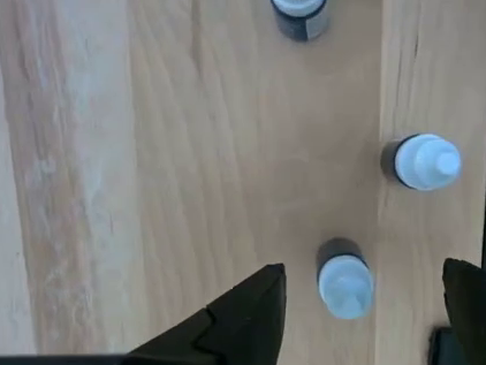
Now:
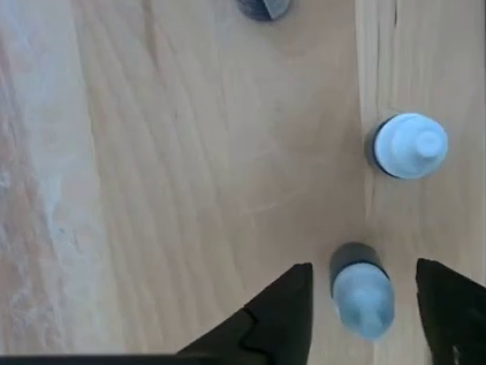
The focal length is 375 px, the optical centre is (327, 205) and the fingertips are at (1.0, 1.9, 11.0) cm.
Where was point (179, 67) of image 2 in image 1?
[220, 74]
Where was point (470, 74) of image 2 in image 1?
[477, 101]
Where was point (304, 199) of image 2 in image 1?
[322, 202]
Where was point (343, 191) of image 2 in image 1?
[358, 197]
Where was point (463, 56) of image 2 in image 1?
[471, 88]
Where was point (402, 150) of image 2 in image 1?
[422, 166]
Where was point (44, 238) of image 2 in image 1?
[82, 223]
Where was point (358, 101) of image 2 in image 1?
[378, 119]
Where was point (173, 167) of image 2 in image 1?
[206, 164]
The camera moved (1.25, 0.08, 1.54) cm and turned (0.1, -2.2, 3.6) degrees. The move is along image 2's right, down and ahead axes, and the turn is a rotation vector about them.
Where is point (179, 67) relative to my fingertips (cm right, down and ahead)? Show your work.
Same point in image 1: (220, 74)
Lens distortion: small
Without the rotation = (220, 74) rotated by (-0.1, 2.2, -3.6) degrees = (228, 83)
Disparity in x = 228 - 179 = 49 px
Pixels from centre = 228 - 327 = -99 px
Depth = (focal length × move right - pixels from centre × move ahead) / disparity = (375 × 1.25 - (-99) × 1.54) / 49 = (468.75 - (-152.46)) / 49 = 621.21 / 49 = 12.7 cm
Right of the camera = (x - centre x) × depth / focal length = (179 - 327) × 12.7 / 375 = -5.0 cm
Down from the camera = (y - centre y) × depth / focal length = (67 - 205) × 12.7 / 375 = -4.7 cm
Offset = (right, down, depth) - fingertips = (-5.0, -4.7, 12.7) - (1.0, 1.9, 11.0) = (-6.0, -6.6, 1.7) cm
If I closed now, would that point be between the fingertips? no
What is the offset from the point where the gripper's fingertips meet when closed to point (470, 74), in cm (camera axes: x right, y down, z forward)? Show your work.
Same point in image 1: (477, 101)
Lens distortion: small
Without the rotation = (477, 101) rotated by (-0.1, 2.2, -3.6) degrees = (487, 90)
Disparity in x = 487 - 470 = 17 px
Pixels from centre = 487 - 327 = 160 px
Depth = (focal length × move right - pixels from centre × move ahead) / disparity = (375 × 1.25 - 160 × 1.54) / 17 = (468.75 - 246.4) / 17 = 222.35 / 17 = 13.1 cm
Right of the camera = (x - centre x) × depth / focal length = (470 - 327) × 13.1 / 375 = 5.0 cm
Down from the camera = (y - centre y) × depth / focal length = (74 - 205) × 13.1 / 375 = -4.6 cm
Offset = (right, down, depth) - fingertips = (5.0, -4.6, 13.1) - (1.0, 1.9, 11.0) = (4.0, -6.5, 2.1) cm
If I closed now, would that point be between the fingertips? no
